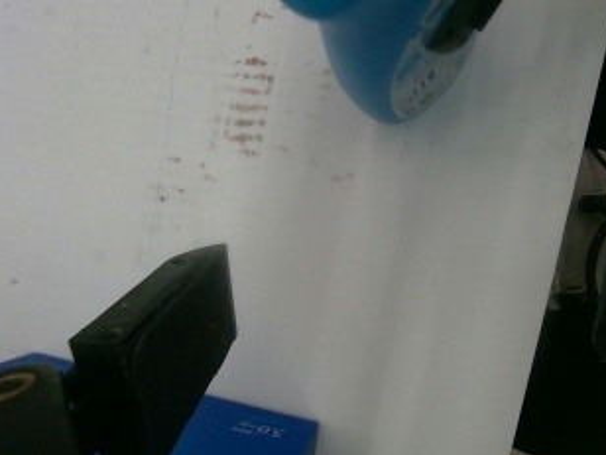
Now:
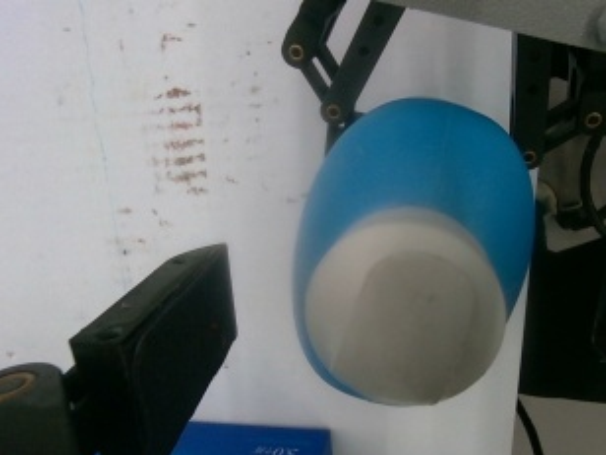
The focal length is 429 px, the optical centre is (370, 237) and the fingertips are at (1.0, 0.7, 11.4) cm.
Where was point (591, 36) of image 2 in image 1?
out of view
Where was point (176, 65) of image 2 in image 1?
[261, 38]
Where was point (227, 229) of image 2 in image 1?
[267, 195]
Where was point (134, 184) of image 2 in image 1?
[191, 135]
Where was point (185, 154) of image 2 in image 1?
[247, 117]
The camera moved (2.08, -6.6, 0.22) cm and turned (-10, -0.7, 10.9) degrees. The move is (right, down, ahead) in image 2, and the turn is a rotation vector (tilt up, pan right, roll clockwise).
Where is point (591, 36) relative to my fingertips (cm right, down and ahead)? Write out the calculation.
In image 1: out of view, so can't triangulate
Estimated depth ≈ 12.0 cm
Right of the camera = (x - centre x) * depth / focal length = (591 - 370) * 12.0 / 429 = 6.2 cm
Down from the camera = (y - centre y) * depth / focal length = (36 - 237) * 12.0 / 429 = -5.6 cm
From the fingertips = (right, down, depth) - fingertips = (6.2, -5.6, 12.0) - (1.0, 0.7, 11.4) = (5.2, -6.3, 0.6) cm
Between the fingers? no
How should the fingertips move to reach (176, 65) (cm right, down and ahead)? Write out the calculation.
In image 1: (261, 38)
Lens distortion: small
With the camera's turn undone = (261, 38) rotated by (10, 0.7, -10.9) degrees = (209, -33)
Shift in y = -33 - 65 = -98 px
Pixels from centre = -33 - 237 = -270 px
Depth = (focal length * move down - pixels from centre * move ahead) / shift = (429 * (-6.6) - (-270) * 0.22) / (-98) = (-2831.4 - (-59.4)) / (-98) = -2772 / (-98) = 28.3 cm
Right of the camera = (x - centre x) * depth / focal length = (176 - 370) * 28.3 / 429 = -12.8 cm
Down from the camera = (y - centre y) * depth / focal length = (65 - 237) * 28.3 / 429 = -11.3 cm
From the fingertips = (right, down, depth) - fingertips = (-12.8, -11.3, 28.3) - (1.0, 0.7, 11.4) = (-13.8, -12.0, 16.9) cm
Between the fingers? no
